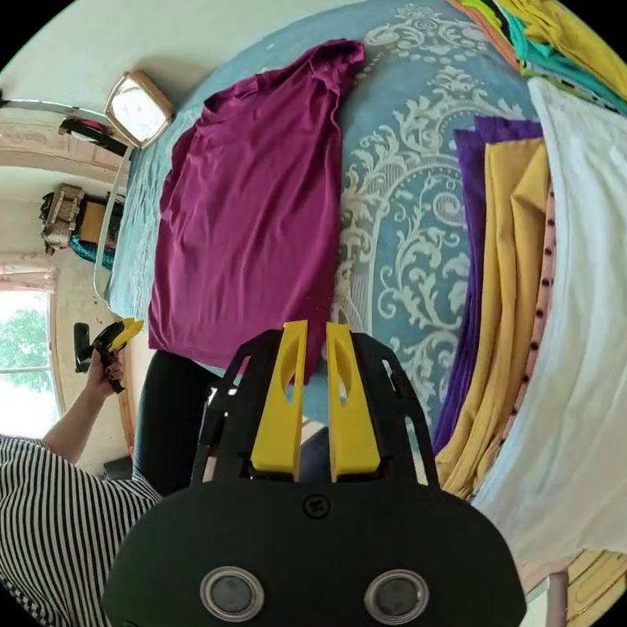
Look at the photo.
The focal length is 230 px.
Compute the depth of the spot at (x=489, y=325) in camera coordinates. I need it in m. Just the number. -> 0.12
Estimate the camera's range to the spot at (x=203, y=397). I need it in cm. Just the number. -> 42
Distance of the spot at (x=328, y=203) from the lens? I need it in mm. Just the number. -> 218
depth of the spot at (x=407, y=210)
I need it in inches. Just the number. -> 7
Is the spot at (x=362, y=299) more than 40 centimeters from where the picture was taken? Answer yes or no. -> no
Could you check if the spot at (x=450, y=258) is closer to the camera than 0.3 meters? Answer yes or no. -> yes
